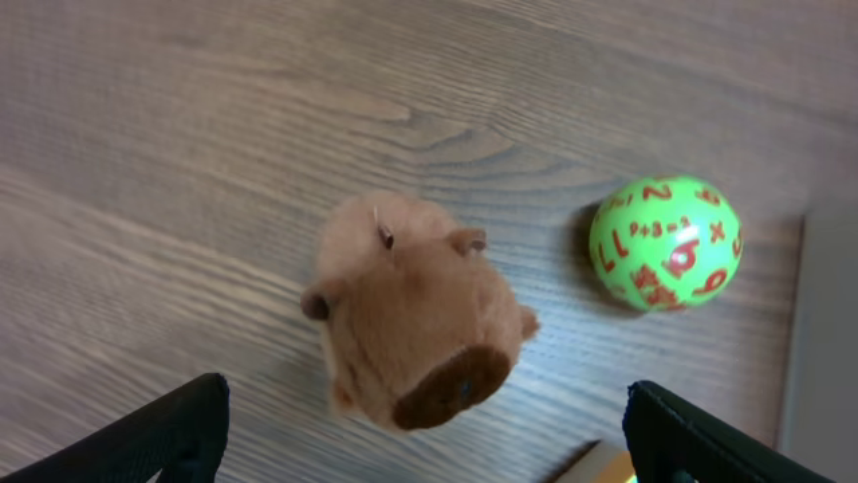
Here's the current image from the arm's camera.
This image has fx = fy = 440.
The Euclidean distance from the gripper fingertips to the green ball is 13.9 cm.
The straight-line distance between the gripper tips and the brown plush animal is 3.5 cm.
